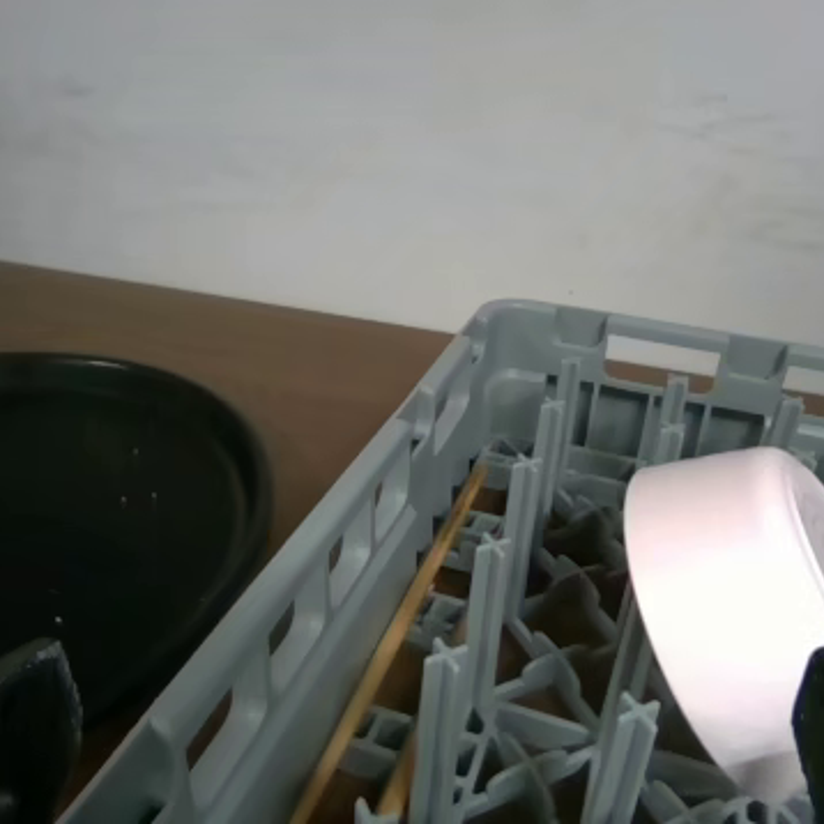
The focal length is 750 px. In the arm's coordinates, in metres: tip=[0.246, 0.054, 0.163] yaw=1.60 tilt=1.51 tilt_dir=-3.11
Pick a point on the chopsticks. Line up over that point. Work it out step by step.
Chopsticks: pixel (390, 650)
Spot straight below the gripper: below the picture
Offset right in the picture ≈ -0.009 m
Offset up in the picture ≈ 0.145 m
Picture right, in the arm's axes = (cos(yaw), sin(yaw)) = (cos(1.60), sin(1.60)) = (-0.029, 1.000)
Picture up, in the arm's axes = (-sin(yaw), cos(yaw)) = (-1.000, -0.029)
Move = offset right · picture right + offset up · picture up = -0.009 · (-0.029, 1.000) + 0.145 · (-1.000, -0.029) = (-0.145, -0.013) m
Goal = tip + move = (0.246, 0.054) + (-0.145, -0.013) = (0.101, 0.041) m
Distance to move = √((-0.145)² + (-0.013)²) = 0.146 m
Already lined up (within 0.02 m)? 0.146 ≥ 0.02, so no
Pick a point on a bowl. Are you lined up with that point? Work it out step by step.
Bowl: pixel (756, 594)
Spot straight below the gripper: below the picture
Offset right in the picture ≈ 0.095 m
Offset up in the picture ≈ 0.093 m
Picture right, in the arm's axes = (cos(yaw), sin(yaw)) = (cos(1.60), sin(1.60)) = (-0.029, 1.000)
Picture up, in the arm's axes = (-sin(yaw), cos(yaw)) = (-1.000, -0.029)
Move = offset right · picture right + offset up · picture up = 0.095 · (-0.029, 1.000) + 0.093 · (-1.000, -0.029) = (-0.096, 0.092) m
Goal = tip + move = (0.246, 0.054) + (-0.096, 0.092) = (0.150, 0.146) m
Distance to move = √((-0.096)² + 0.092²) = 0.133 m
Lined up (within 0.02 m)? 0.133 ≥ 0.02, so no
